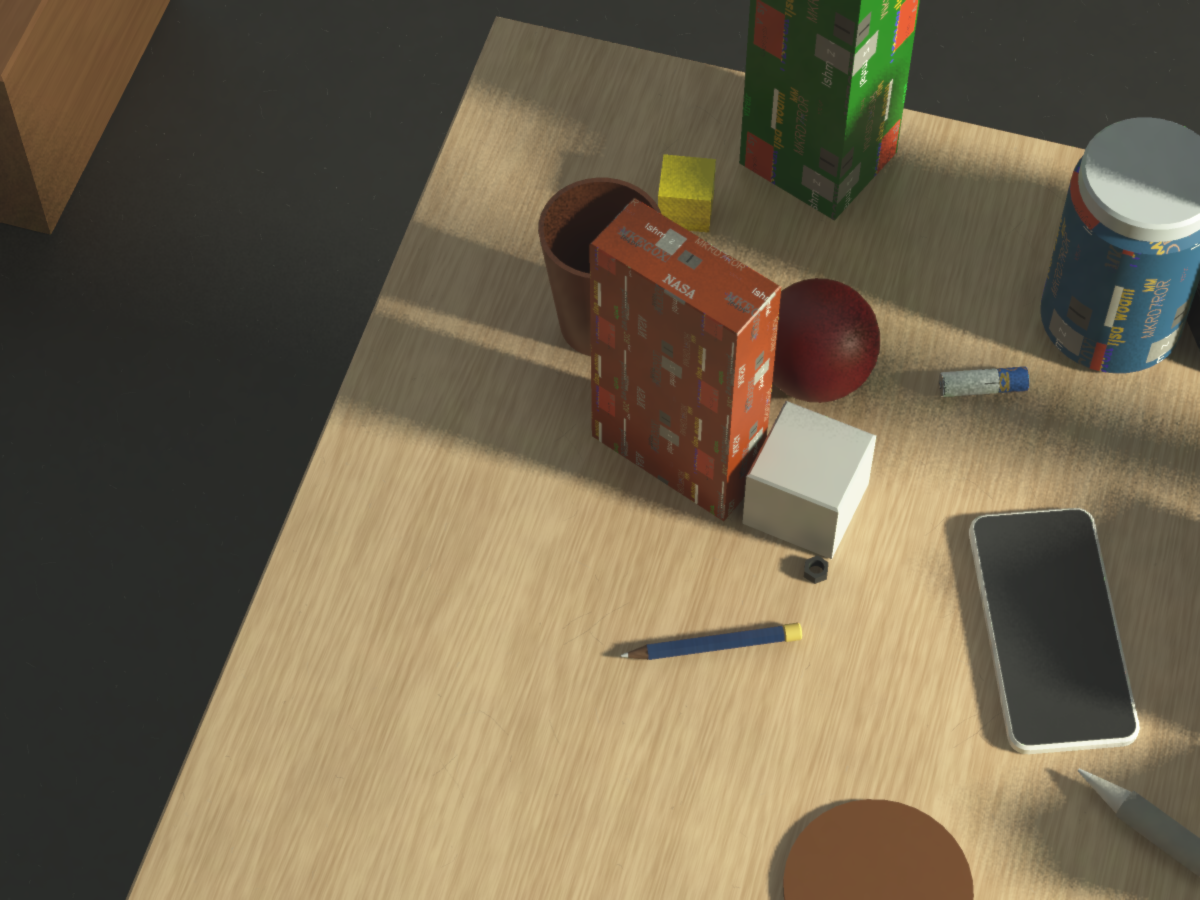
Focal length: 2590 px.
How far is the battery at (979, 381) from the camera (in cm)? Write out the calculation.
Actual span ≈ 5.2 cm
Opposite edges: (938, 384), (1028, 378)
Span in the image = √((1028 - 938)² + (384 - 378)²) = 90 px
Depth = focal length × actual span / span in the image = 2590 × 5.2 / 90 = 149.6 cm
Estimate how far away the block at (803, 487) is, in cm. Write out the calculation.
Actual span ≈ 7.3 cm
Opposite edges: (783, 539), (831, 419)
Span in the image = √((831 - 783)² + (539 - 419)²) = 129 px
Depth = focal length × actual span / span in the image = 2590 × 7.3 / 129 = 146.6 cm
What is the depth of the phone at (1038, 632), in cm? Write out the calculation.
Actual span ≈ 7.1 cm
Opposite edges: (989, 642), (1115, 619)
Span in the image = √((1115 - 989)² + (642 - 619)²) = 128 px
Depth = focal length × actual span / span in the image = 2590 × 7.1 / 128 = 143.7 cm
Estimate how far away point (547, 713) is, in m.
1.387
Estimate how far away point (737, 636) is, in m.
1.401
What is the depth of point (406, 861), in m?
1.343
